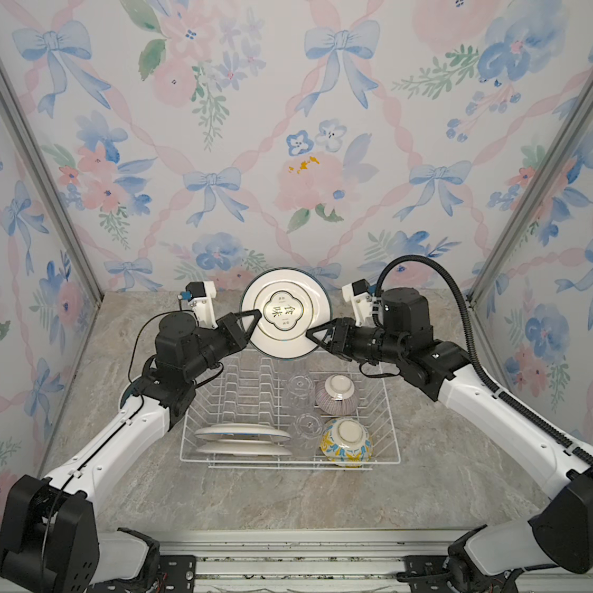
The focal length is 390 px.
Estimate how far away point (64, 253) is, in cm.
108.2
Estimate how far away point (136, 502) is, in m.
0.847
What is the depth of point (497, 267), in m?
1.124
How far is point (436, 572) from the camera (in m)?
0.755
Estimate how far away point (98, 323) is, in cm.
117.1
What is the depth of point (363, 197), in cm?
100.6
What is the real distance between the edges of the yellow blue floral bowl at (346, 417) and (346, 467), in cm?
10.6
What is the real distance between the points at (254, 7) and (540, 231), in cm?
82.4
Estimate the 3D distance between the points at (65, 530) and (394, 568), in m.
0.642
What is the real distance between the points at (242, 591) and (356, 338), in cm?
52.2
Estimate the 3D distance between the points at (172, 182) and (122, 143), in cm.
13.7
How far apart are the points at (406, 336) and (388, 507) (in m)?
0.439
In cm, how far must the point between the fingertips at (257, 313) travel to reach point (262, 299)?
2.8
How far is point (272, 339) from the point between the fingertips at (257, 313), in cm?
5.9
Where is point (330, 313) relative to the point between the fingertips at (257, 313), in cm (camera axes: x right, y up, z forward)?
14.0, 0.0, -0.8
